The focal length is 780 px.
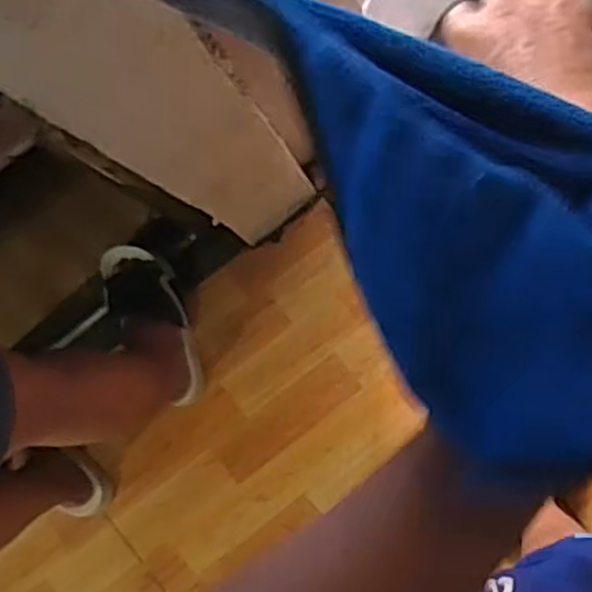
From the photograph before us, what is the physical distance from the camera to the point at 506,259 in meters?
0.26

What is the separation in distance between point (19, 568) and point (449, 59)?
134.9 centimetres

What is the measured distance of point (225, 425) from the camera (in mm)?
1373

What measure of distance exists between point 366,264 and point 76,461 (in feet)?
3.87

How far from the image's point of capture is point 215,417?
53.91 inches

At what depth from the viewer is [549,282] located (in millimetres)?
258

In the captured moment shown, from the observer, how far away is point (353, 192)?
28.6 cm

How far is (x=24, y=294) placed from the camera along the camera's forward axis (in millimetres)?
1535

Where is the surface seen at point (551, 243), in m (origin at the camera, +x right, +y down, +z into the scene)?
(0.089, -0.018, 0.263)

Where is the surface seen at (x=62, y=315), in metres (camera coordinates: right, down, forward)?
(-0.400, 0.042, 1.468)

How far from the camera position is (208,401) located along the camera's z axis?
137.0cm

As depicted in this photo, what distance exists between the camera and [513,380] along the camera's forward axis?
0.26 meters

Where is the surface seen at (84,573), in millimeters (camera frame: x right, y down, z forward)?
(-374, 507, 1448)

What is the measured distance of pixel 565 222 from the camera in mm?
266
